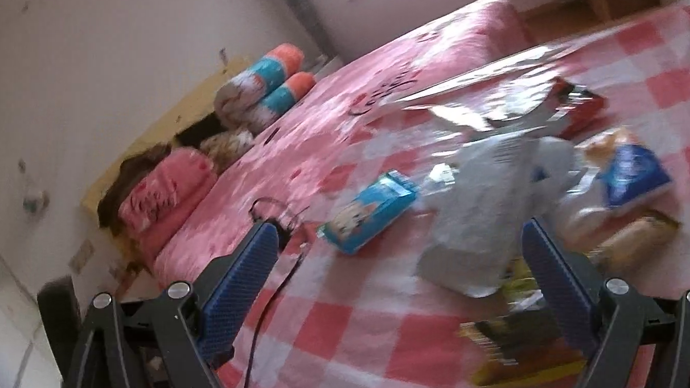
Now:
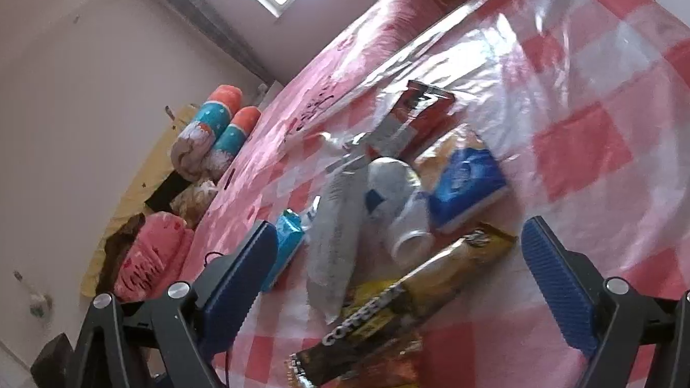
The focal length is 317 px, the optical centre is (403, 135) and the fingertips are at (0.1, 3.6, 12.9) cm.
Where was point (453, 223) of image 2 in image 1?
[625, 206]
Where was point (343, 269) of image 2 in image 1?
[510, 235]
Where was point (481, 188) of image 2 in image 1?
[652, 179]
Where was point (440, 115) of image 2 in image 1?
[595, 113]
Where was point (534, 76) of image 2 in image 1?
[678, 101]
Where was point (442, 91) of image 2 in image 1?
[591, 93]
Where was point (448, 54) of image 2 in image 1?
[587, 65]
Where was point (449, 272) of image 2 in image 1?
[635, 247]
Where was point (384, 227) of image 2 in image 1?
[547, 201]
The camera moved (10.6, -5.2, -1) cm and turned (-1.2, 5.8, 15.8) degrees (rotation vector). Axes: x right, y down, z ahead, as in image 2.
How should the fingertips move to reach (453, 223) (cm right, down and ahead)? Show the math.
Same point in image 1: (625, 206)
Lens distortion: too large to triangulate
Depth by eye ≈ 19.4 cm
Right of the camera ≈ 3.2 cm
Down from the camera ≈ 5.6 cm
From the fingertips = (right, down, depth) - fingertips = (3.2, 5.6, 19.4) - (0.1, 3.6, 12.9) = (3.1, 2.0, 6.5) cm
Is that point where the fingertips would close? no
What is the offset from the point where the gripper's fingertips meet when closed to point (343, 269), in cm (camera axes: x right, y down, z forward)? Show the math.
Same point in image 1: (510, 235)
Lens distortion: too large to triangulate
Depth by eye ≈ 20.6 cm
Right of the camera ≈ -4.2 cm
Down from the camera ≈ 9.4 cm
From the fingertips = (right, down, depth) - fingertips = (-4.2, 9.4, 20.6) - (0.1, 3.6, 12.9) = (-4.3, 5.8, 7.7) cm
Is that point where the fingertips would close? no
